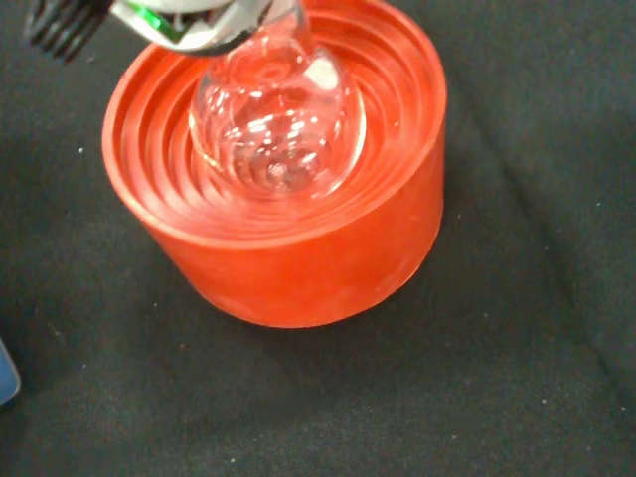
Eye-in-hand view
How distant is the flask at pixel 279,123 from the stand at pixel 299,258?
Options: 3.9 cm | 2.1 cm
3.9 cm
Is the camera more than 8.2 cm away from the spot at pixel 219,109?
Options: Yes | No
Yes
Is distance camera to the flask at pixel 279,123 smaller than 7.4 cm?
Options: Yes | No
No
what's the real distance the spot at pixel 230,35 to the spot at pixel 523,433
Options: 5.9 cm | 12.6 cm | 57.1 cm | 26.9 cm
12.6 cm
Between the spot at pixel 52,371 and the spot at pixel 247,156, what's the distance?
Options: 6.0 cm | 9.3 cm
9.3 cm
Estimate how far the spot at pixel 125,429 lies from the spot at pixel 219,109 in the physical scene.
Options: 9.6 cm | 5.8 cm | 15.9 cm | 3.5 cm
9.6 cm
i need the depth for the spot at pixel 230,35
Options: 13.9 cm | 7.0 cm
13.9 cm
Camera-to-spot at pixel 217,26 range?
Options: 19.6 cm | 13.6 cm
13.6 cm
